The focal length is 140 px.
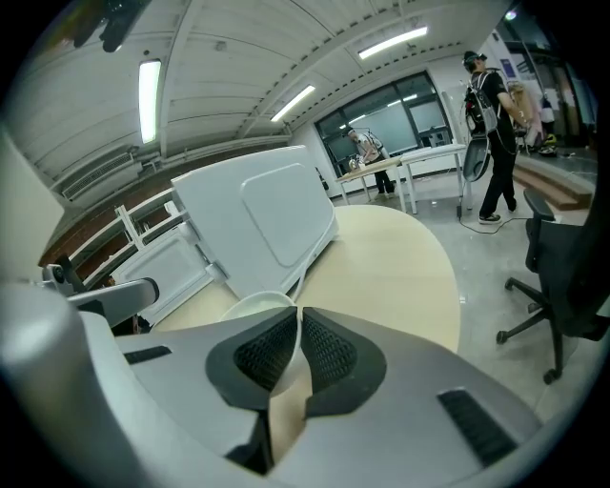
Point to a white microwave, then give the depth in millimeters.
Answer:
(256, 224), 224 millimeters

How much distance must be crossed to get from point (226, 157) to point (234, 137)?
691 mm

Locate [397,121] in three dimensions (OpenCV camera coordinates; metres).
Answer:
(2.499, -3.157, 2.765)

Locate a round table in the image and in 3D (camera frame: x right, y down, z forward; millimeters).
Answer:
(400, 256), at (179, 29, 236)

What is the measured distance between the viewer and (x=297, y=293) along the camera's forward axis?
26.0cm

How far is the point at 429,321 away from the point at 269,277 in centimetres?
23.4

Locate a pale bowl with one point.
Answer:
[253,305]

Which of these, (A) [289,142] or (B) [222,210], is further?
(A) [289,142]

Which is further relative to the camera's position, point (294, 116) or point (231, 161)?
point (294, 116)

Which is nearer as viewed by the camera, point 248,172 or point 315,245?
point 248,172

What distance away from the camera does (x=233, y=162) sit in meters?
0.199

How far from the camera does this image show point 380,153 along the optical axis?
7.843 feet

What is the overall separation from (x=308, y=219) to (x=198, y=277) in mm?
509

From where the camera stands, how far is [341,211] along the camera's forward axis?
616 mm

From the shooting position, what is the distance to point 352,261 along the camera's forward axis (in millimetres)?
291

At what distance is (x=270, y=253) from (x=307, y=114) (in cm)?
518.7

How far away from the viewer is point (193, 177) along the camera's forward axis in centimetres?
15.8

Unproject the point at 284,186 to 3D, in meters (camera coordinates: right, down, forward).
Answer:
(-0.036, -0.106, 0.269)

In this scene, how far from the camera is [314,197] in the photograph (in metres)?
0.328

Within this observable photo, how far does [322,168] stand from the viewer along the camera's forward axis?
4519mm
